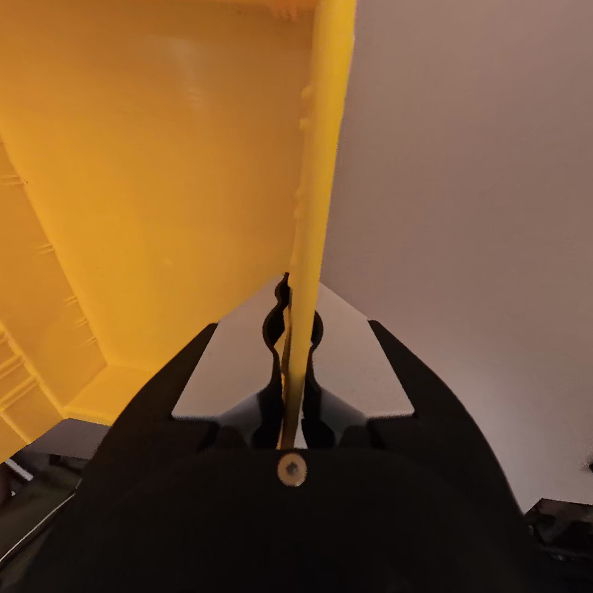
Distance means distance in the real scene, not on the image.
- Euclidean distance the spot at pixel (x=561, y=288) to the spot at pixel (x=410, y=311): 88 mm
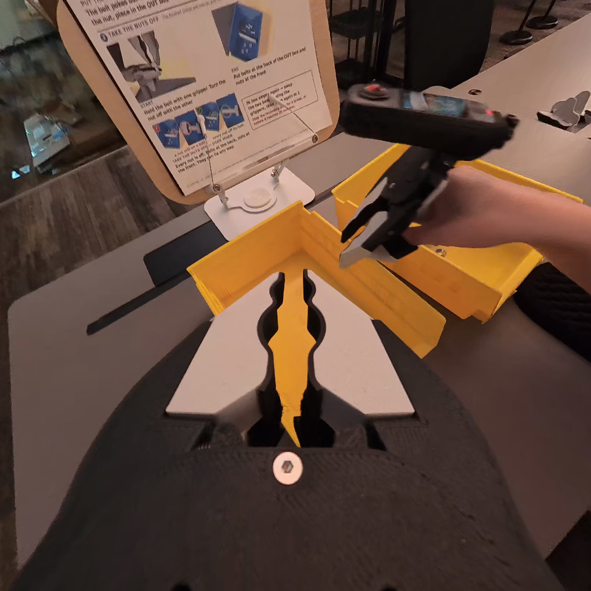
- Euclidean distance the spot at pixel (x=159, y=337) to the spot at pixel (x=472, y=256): 565 mm
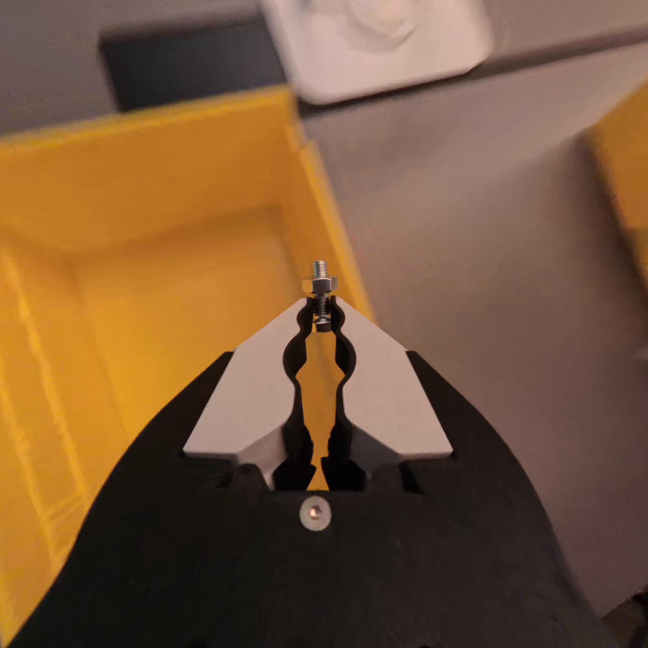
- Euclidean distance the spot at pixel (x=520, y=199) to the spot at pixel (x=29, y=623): 420 mm
